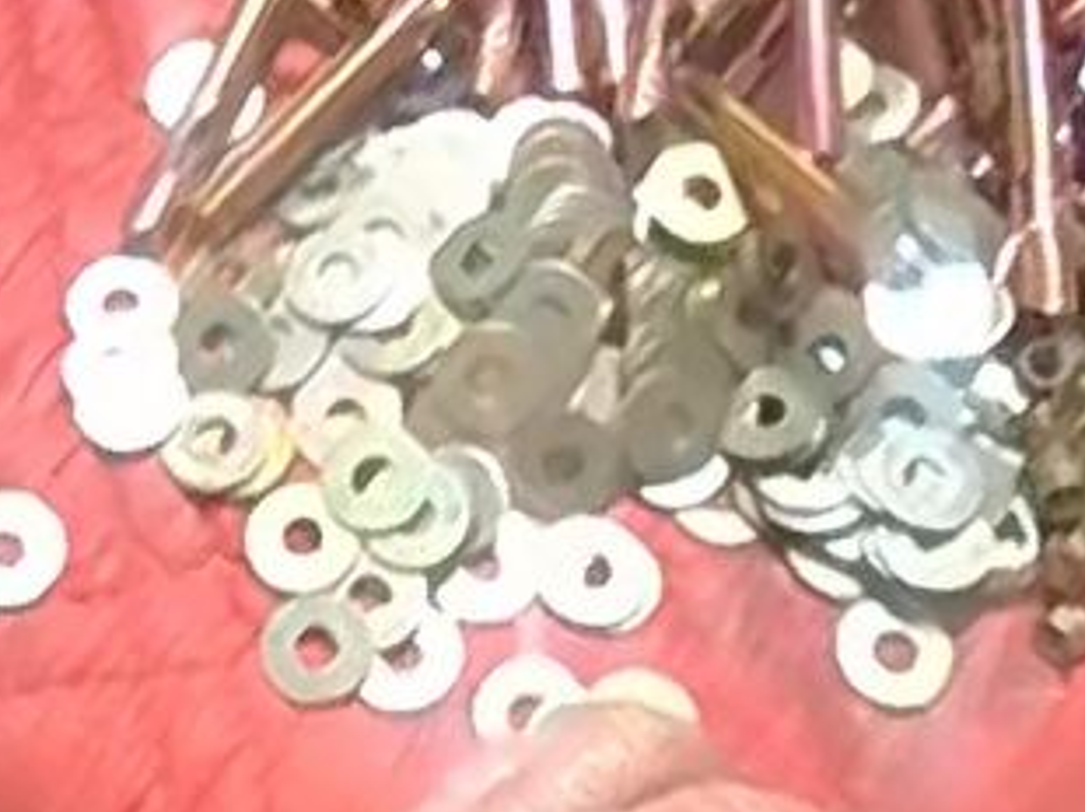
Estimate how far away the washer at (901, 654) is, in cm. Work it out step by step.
Endpoints: (832, 635), (948, 682)
Real size ~ 2.4 cm
Size in pixels = sqrt((948 - 832)**2 + (682 - 635)**2) = 125 px
Focal length ~ 2120 px
Distance = focal length * real size / size in pixels = 2120 * 2.4 / 125 = 40.7 cm
